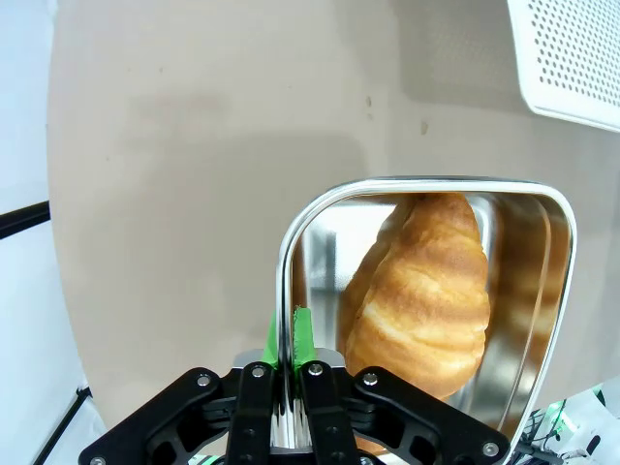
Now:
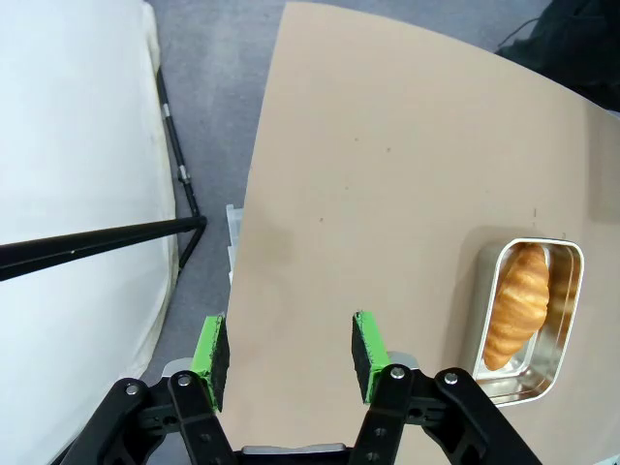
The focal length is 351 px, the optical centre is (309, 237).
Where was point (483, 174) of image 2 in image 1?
[282, 68]
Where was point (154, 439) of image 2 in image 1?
on the gripper
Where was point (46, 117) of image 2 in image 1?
out of view
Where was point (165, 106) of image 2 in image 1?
hidden
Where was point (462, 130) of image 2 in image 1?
[247, 25]
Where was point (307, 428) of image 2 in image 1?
[158, 376]
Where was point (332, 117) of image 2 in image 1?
[105, 56]
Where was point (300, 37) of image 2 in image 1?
out of view
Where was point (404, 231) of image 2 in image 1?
[191, 151]
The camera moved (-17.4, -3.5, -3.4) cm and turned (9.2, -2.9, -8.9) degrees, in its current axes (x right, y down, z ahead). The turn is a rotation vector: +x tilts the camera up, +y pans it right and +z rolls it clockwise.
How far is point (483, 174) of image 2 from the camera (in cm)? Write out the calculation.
Same point in image 1: (282, 68)
Lens distortion: too large to triangulate
Depth by eye ≈ 33.7 cm
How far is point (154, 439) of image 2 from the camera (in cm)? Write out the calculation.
Same point in image 1: it moves with the camera, so can't triangulate
Depth by eye ≈ 9.3 cm
